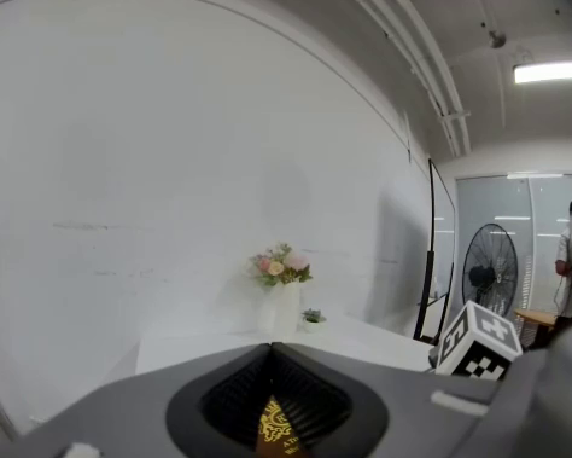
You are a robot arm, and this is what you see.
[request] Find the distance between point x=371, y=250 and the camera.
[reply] Approx. 105.3 centimetres
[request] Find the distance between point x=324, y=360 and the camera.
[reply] Approx. 7.8 centimetres
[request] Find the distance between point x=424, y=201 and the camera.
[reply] Approx. 191.4 centimetres
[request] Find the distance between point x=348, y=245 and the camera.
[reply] Approx. 90.5 centimetres
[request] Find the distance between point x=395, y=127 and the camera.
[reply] Approx. 149.2 centimetres
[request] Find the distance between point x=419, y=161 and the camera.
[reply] Approx. 191.0 centimetres
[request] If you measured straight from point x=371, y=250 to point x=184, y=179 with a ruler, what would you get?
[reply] Approx. 102.5 centimetres
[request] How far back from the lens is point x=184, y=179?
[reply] Approx. 46.9 centimetres
